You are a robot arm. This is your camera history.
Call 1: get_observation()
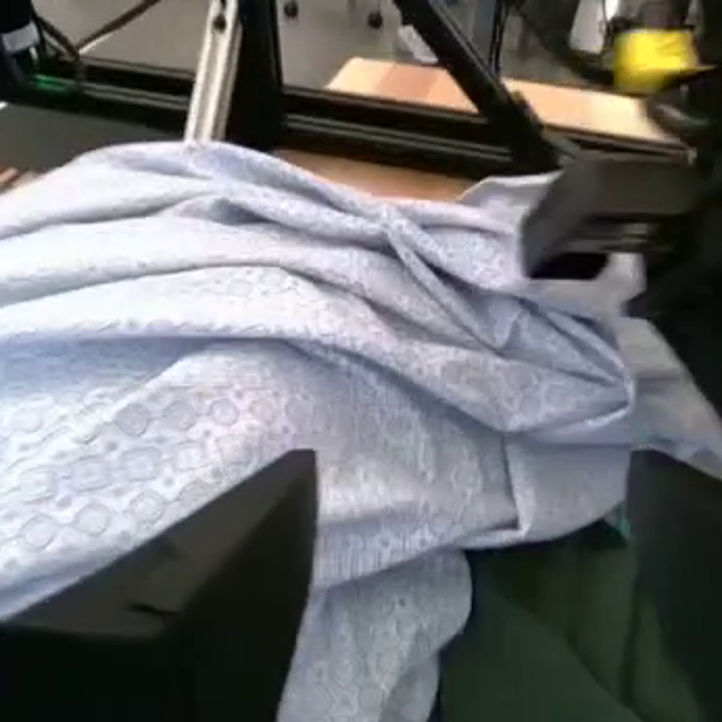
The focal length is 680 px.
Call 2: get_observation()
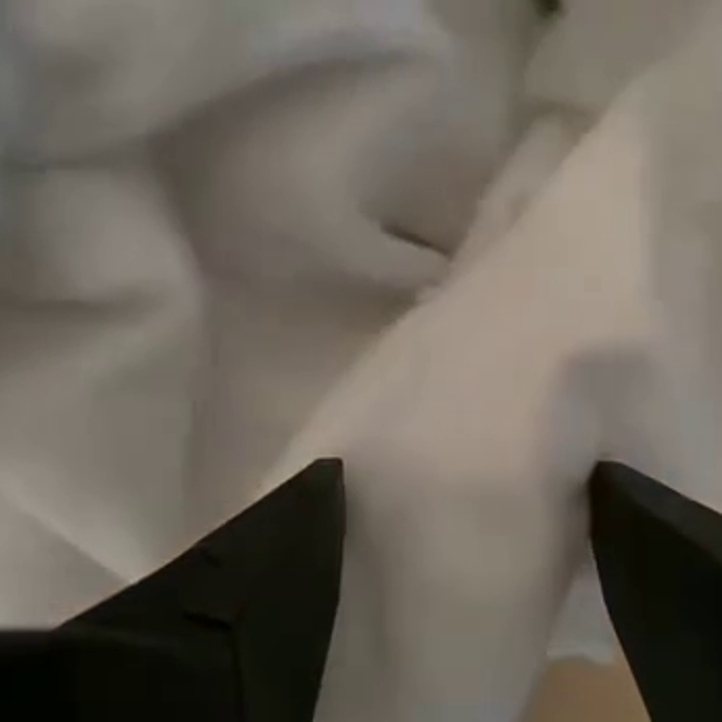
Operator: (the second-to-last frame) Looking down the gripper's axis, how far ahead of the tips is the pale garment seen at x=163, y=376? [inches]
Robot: ~2.6 in
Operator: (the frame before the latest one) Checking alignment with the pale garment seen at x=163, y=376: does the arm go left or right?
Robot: Left
